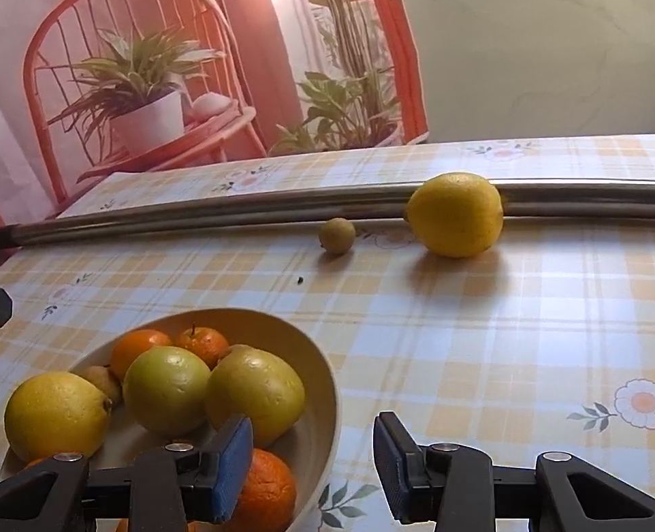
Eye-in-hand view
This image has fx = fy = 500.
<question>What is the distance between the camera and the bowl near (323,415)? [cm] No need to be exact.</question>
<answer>about 23 cm</answer>
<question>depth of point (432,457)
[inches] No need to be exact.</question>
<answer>about 4 in</answer>
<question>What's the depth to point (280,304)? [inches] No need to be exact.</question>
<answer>about 14 in</answer>
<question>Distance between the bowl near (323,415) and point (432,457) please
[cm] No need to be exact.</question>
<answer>about 14 cm</answer>
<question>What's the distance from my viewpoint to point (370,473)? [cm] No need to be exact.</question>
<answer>about 22 cm</answer>
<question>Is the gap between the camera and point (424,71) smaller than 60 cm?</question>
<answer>no</answer>
